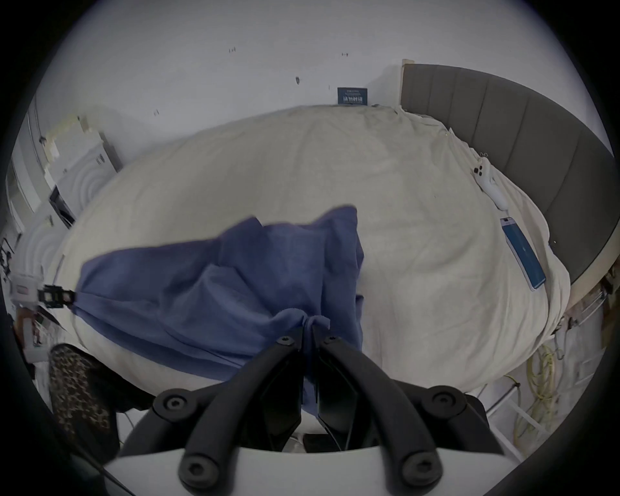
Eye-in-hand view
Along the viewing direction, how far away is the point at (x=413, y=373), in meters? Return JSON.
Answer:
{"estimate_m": 0.131}
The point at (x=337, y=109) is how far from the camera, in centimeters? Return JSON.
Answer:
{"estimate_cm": 68.9}
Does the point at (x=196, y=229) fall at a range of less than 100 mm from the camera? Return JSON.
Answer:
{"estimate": false}
